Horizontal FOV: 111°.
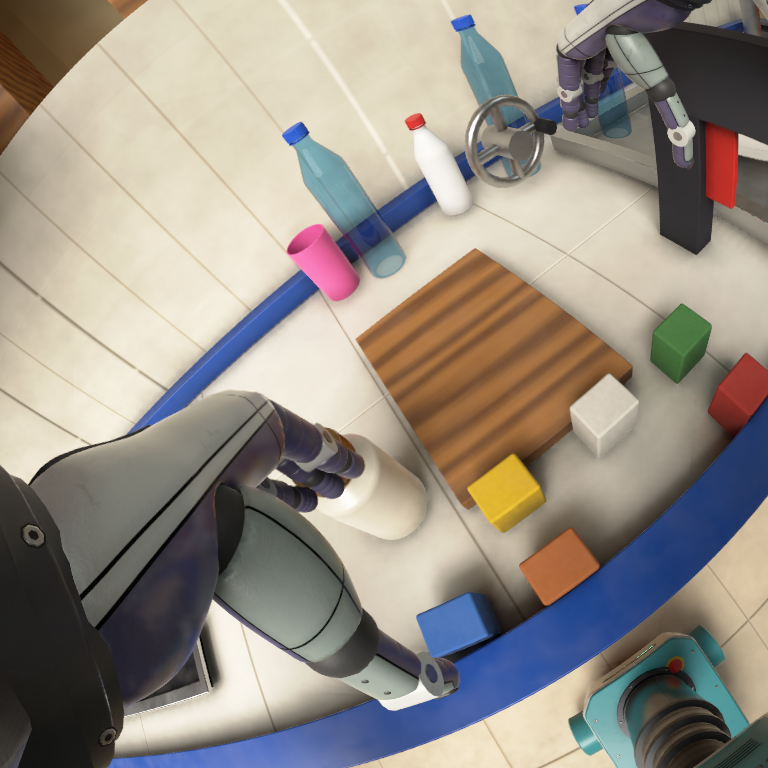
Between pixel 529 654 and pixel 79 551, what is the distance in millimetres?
296

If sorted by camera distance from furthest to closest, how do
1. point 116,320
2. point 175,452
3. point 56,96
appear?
point 116,320, point 56,96, point 175,452

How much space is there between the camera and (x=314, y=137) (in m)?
0.53

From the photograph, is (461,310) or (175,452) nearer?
(175,452)

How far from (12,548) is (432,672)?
117 millimetres

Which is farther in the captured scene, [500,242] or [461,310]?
[500,242]

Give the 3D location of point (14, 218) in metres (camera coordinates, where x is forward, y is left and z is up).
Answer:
(0.384, 0.577, 0.258)

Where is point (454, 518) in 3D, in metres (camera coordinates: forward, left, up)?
(0.358, -0.067, -0.128)

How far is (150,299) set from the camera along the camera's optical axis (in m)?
0.59

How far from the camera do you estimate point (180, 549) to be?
0.06 m

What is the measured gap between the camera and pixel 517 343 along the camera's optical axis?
0.40 meters

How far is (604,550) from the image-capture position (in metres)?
0.27

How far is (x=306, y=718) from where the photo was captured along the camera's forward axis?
11.85 inches

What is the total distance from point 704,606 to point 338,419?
114.4 centimetres

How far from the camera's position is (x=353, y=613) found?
0.08 m

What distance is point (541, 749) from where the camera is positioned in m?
0.72

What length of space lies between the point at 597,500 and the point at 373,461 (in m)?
0.20

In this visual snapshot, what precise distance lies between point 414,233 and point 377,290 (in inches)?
5.20

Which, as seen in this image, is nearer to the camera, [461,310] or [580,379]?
[580,379]

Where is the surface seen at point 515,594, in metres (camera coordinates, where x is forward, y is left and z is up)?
(0.292, -0.112, -0.180)

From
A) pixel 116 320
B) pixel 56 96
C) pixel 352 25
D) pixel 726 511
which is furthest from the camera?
pixel 116 320

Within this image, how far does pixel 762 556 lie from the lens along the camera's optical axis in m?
0.69

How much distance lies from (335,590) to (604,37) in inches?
12.77
